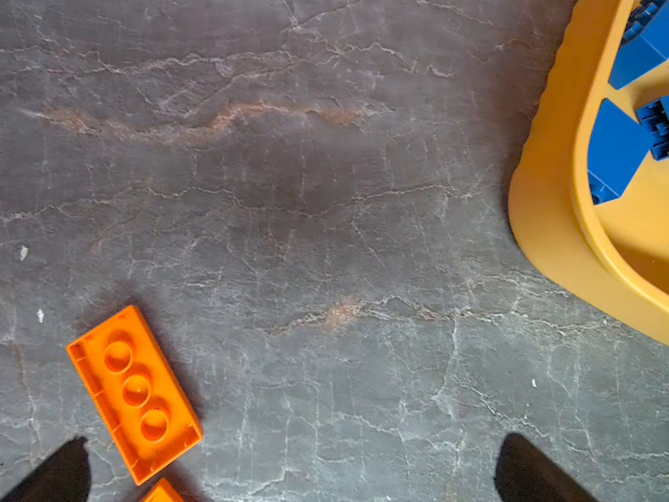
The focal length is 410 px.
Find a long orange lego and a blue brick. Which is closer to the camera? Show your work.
Long orange lego: pixel (145, 409), depth ≈ 18.6 cm
Blue brick: pixel (663, 19), depth ≈ 22.3 cm
Depths: 18.6 < 22.3
Answer: long orange lego
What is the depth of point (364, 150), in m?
0.23
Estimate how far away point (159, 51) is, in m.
0.22
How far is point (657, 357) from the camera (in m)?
0.23
